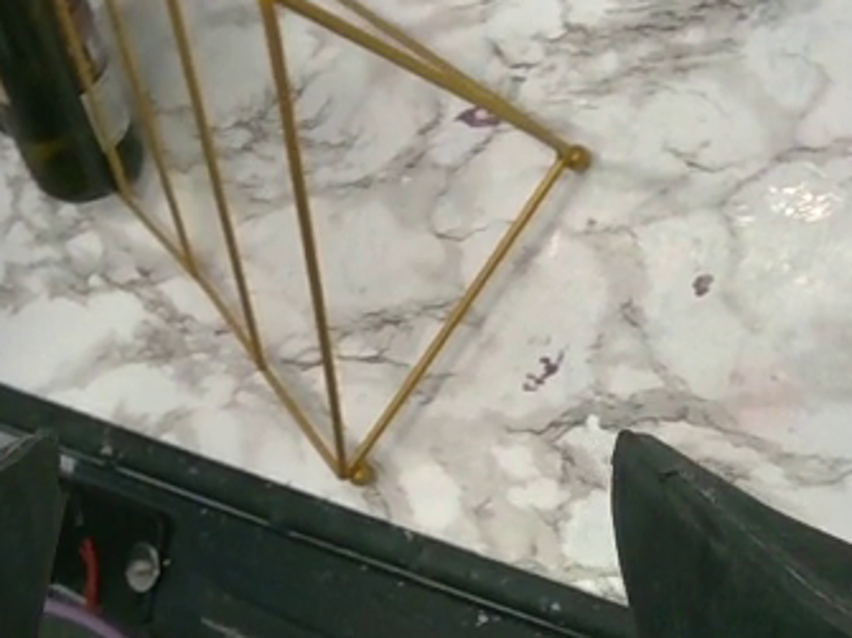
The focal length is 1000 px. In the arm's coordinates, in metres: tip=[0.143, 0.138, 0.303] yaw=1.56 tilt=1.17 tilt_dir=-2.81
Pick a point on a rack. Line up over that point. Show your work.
Rack: pixel (568, 156)
Spot straight below the gripper: (846, 489)
Gap right in the image ≈ -0.103 m
Gap up in the image ≈ 0.153 m
Image right, in the arm's axes = (cos(yaw), sin(yaw)) = (cos(1.56), sin(1.56)) = (0.011, 1.000)
Image up, in the arm's axes = (-sin(yaw), cos(yaw)) = (-1.000, 0.011)
Move = gap right × image right + gap up × image up = -0.103 × (0.011, 1.000) + 0.153 × (-1.000, 0.011) = (-0.154, -0.101) m
New position = tip + move = (0.143, 0.138) + (-0.154, -0.101) = (-0.011, 0.037) m
Length of the move = √((-0.154)² + (-0.101)²) = 0.184 m
Lined up to begin with (within 0.02 m)? 0.184 ≥ 0.02, so no
